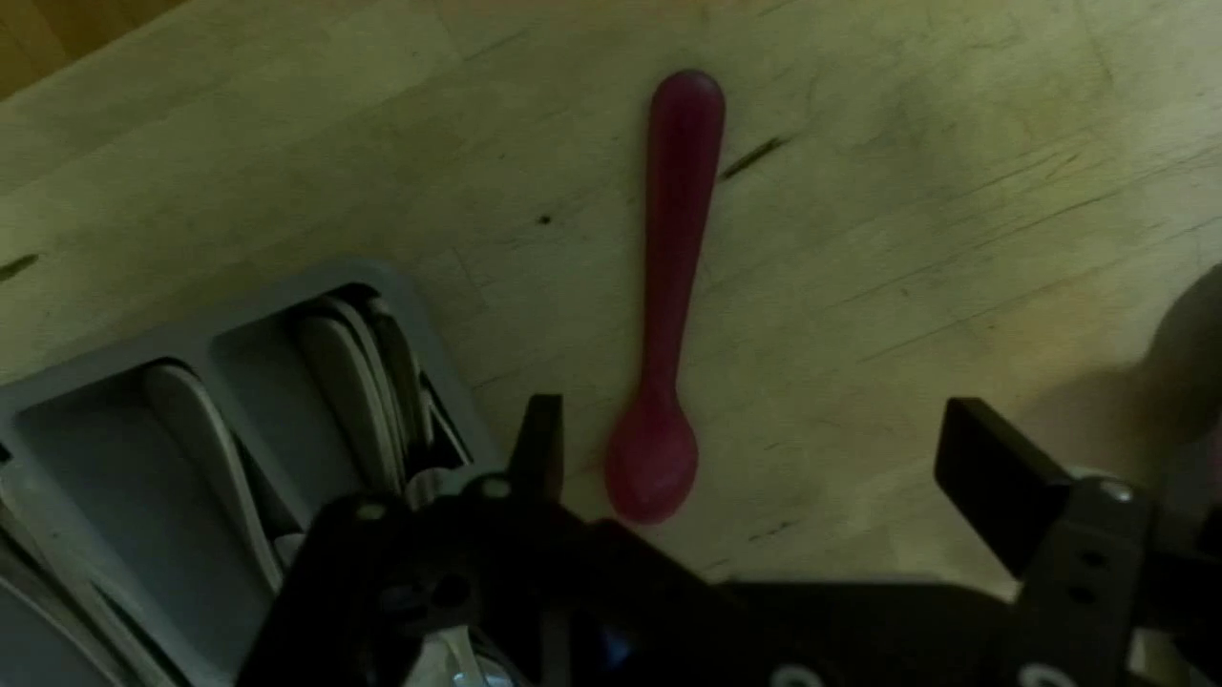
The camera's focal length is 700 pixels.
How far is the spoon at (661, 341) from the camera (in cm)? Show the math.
True size ~ 15.7 cm
Opposite edges: (645, 525), (687, 70)
Apparent size = sqrt((687 - 645)**2 + (525 - 70)**2) = 457 px
Distance = focal length * true size / apparent size = 700 * 15.7 / 457 = 24.0 cm
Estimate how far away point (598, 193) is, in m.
0.217
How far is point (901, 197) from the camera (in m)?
0.220
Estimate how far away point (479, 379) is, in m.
0.239
